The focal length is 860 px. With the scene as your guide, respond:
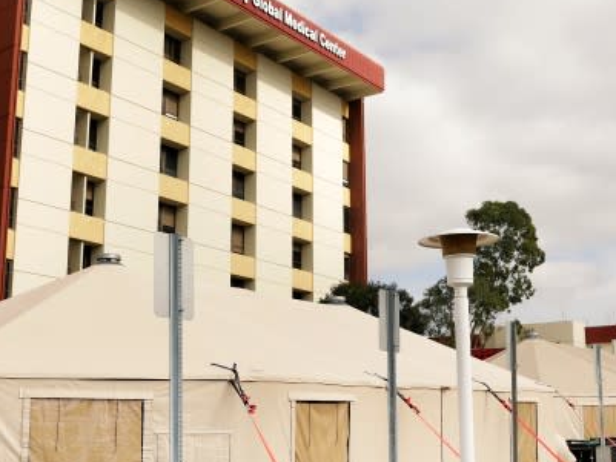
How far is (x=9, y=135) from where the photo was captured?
3013cm

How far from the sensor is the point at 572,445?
19.3 meters

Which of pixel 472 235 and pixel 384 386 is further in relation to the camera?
pixel 384 386

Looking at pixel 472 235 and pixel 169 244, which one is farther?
pixel 472 235

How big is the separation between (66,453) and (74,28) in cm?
2783

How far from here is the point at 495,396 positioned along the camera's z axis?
14210mm

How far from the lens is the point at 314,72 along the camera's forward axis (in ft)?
152

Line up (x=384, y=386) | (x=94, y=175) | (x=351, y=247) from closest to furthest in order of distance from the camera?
(x=384, y=386)
(x=94, y=175)
(x=351, y=247)

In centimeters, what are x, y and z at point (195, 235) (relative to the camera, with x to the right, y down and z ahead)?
(-493, 21, 3719)

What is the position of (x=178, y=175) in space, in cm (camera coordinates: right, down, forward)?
(-579, -247, 3804)

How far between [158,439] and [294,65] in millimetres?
38162

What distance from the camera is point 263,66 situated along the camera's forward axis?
43756mm

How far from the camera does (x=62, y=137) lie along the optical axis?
32.5 m

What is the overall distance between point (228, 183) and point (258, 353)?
2976 cm

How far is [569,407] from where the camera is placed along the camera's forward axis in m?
22.8

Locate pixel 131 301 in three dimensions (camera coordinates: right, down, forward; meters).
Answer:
(-2.36, 0.94, 11.23)

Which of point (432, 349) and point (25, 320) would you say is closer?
point (25, 320)

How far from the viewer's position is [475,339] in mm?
55554

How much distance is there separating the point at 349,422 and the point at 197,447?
91.8 inches

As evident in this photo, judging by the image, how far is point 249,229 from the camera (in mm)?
41152

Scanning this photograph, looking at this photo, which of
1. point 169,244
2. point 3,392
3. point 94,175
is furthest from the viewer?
point 94,175

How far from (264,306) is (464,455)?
530 cm

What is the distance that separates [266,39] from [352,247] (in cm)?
1260
